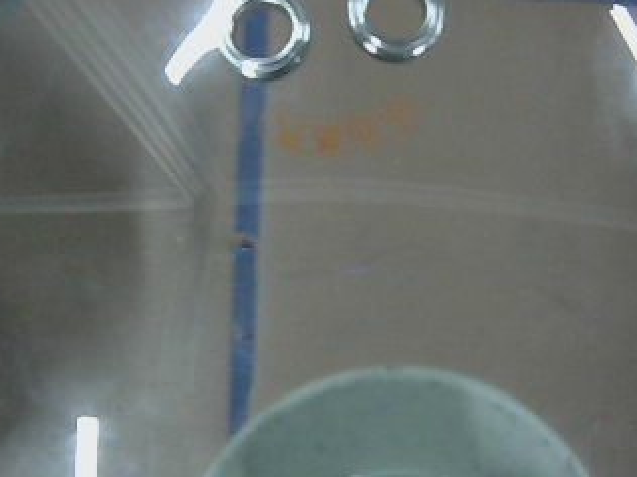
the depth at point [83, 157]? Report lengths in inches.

13.2 in

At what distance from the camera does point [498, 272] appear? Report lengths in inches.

14.3 in

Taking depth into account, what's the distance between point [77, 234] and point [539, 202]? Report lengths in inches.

6.8 in

